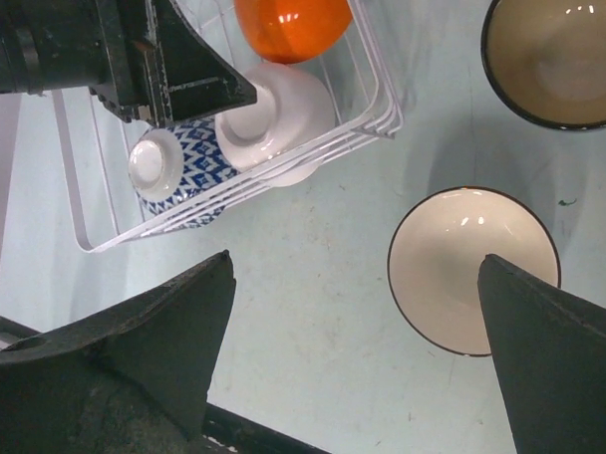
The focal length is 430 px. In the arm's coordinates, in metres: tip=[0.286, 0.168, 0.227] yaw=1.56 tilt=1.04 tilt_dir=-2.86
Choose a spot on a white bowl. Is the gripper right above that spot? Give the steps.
White bowl: at (468, 224)
Where the gripper would land: (475, 255)
Error right in the image ≈ 0.000 m
Error up in the image ≈ 0.024 m
Image right, in the arm's axes = (cos(yaw), sin(yaw)) = (cos(1.56), sin(1.56)) = (0.011, 1.000)
Image up, in the arm's axes = (-sin(yaw), cos(yaw)) = (-1.000, 0.011)
Move = error right * image right + error up * image up = 0.000 * (0.011, 1.000) + 0.024 * (-1.000, 0.011) = (-0.024, 0.000) m
New position = tip + move = (0.286, 0.168) + (-0.024, 0.000) = (0.262, 0.168) m
Length of the move = sqrt((-0.024)^2 + 0.000^2) = 0.024 m
Lined up (within 0.02 m)? 0.024 >= 0.02, so no
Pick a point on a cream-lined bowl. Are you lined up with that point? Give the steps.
Cream-lined bowl: at (594, 38)
Where the gripper would land: (475, 255)
Error right in the image ≈ 0.089 m
Error up in the image ≈ 0.154 m
Image right, in the arm's axes = (cos(yaw), sin(yaw)) = (cos(1.56), sin(1.56)) = (0.011, 1.000)
Image up, in the arm's axes = (-sin(yaw), cos(yaw)) = (-1.000, 0.011)
Move = error right * image right + error up * image up = 0.089 * (0.011, 1.000) + 0.154 * (-1.000, 0.011) = (-0.153, 0.091) m
New position = tip + move = (0.286, 0.168) + (-0.153, 0.091) = (0.133, 0.259) m
Length of the move = sqrt((-0.153)^2 + 0.091^2) = 0.178 m
Lined up (within 0.02 m)? 0.178 >= 0.02, so no
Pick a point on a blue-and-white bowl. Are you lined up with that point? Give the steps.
Blue-and-white bowl: at (177, 165)
Where the gripper would land: (475, 255)
Error right in the image ≈ -0.247 m
Error up in the image ≈ 0.079 m
Image right, in the arm's axes = (cos(yaw), sin(yaw)) = (cos(1.56), sin(1.56)) = (0.011, 1.000)
Image up, in the arm's axes = (-sin(yaw), cos(yaw)) = (-1.000, 0.011)
Move = error right * image right + error up * image up = -0.247 * (0.011, 1.000) + 0.079 * (-1.000, 0.011) = (-0.082, -0.246) m
New position = tip + move = (0.286, 0.168) + (-0.082, -0.246) = (0.204, -0.078) m
Length of the move = sqrt((-0.082)^2 + (-0.246)^2) = 0.259 m
Lined up (within 0.02 m)? 0.259 >= 0.02, so no
